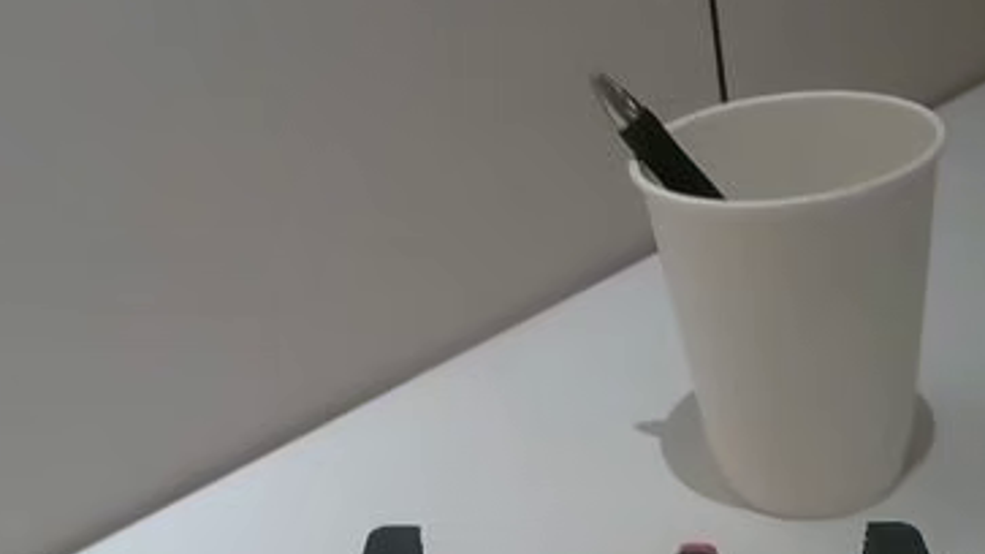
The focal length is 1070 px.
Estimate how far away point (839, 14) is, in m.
0.569
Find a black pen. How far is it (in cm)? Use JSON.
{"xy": [641, 128], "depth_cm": 30.5}
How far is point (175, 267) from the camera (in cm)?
37.9
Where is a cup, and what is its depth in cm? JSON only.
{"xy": [799, 272], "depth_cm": 28.0}
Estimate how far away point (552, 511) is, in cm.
36.1
